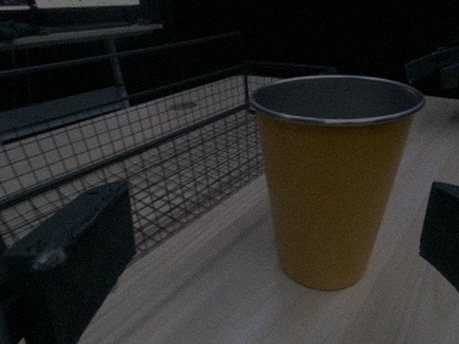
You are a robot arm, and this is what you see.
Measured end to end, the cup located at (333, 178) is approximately 4.8 inches.
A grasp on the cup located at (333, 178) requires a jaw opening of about 2.7 inches.
